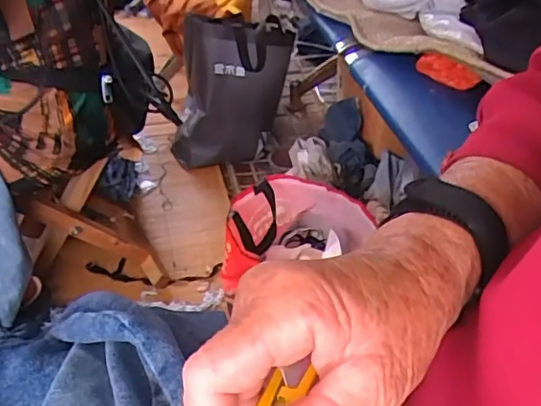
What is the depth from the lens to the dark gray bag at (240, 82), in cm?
128.8
